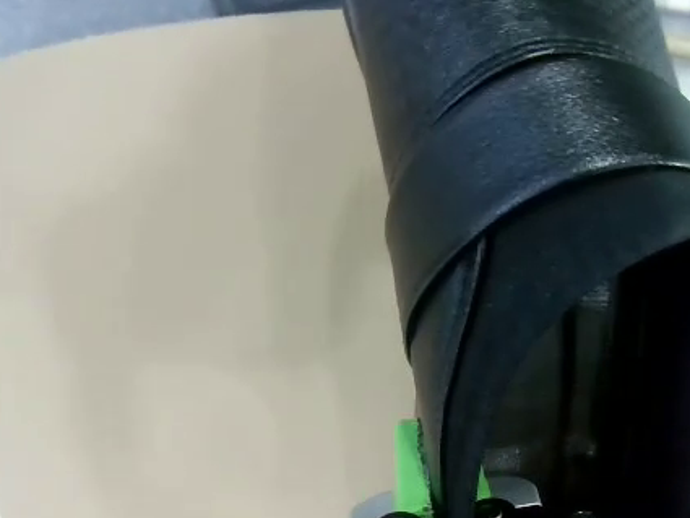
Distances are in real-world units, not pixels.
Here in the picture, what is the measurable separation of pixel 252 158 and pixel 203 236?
6.3cm

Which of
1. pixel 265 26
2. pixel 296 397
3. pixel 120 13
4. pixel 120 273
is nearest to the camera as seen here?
pixel 265 26

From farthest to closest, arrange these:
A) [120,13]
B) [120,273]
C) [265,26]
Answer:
[120,13] > [120,273] > [265,26]

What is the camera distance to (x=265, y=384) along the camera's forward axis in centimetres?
42.7

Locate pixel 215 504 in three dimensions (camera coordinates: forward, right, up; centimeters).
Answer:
(45.9, -11.0, -20.5)

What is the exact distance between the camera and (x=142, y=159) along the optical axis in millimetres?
374

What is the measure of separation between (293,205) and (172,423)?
0.195 m

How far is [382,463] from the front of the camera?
1.491 ft

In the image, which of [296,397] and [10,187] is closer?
[10,187]

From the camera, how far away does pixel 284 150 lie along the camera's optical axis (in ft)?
1.242

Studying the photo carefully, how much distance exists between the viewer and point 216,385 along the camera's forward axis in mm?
426

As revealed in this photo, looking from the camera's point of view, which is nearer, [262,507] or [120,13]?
[262,507]

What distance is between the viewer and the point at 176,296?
1.323 feet

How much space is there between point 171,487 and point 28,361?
15.8cm

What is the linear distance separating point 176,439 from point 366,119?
11.08 inches

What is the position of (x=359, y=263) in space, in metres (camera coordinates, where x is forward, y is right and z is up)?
(0.405, 0.010, -0.003)

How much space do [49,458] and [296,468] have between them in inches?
8.42

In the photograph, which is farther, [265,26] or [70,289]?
[70,289]

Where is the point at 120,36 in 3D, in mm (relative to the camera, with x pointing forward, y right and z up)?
(349, -145, 147)

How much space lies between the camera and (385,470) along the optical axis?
45.7cm

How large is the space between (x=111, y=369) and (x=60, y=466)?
11.6cm

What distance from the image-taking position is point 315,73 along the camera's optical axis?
36.6 cm

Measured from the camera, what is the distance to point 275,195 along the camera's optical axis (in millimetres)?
387
